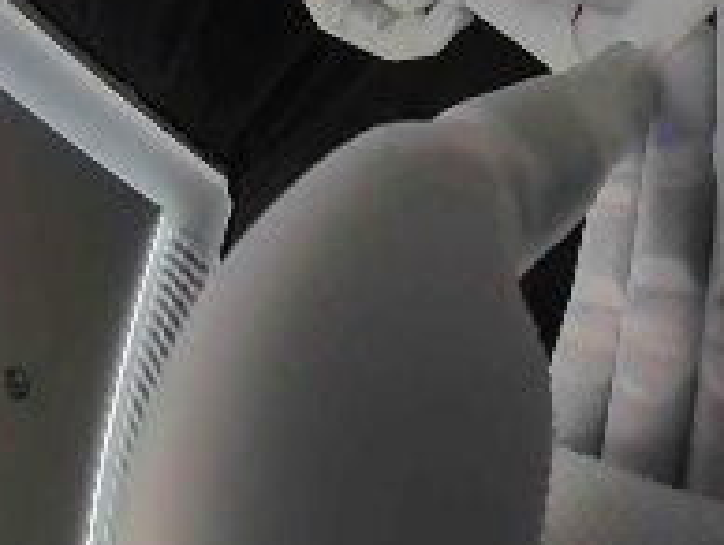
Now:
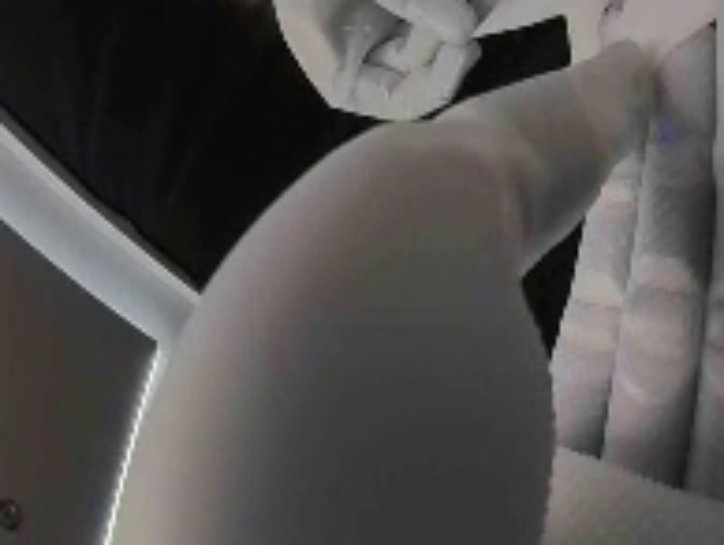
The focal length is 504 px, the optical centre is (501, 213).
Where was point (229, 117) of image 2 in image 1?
out of view
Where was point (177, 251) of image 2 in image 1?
[180, 118]
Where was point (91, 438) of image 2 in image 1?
[95, 302]
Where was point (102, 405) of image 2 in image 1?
[106, 269]
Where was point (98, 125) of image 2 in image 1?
out of view
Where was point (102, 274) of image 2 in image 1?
[106, 140]
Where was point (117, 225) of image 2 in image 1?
[120, 91]
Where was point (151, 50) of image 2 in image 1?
out of view
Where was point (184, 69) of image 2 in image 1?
out of view
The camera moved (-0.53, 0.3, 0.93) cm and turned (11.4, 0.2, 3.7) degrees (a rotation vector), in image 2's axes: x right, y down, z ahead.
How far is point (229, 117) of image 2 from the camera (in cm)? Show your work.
Same point in image 1: out of view, so can't triangulate
Depth by eye ≈ 102.5 cm
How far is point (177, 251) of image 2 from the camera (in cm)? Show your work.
Same point in image 1: (180, 118)
Lens distortion: too large to triangulate
Depth by eye ≈ 114.5 cm
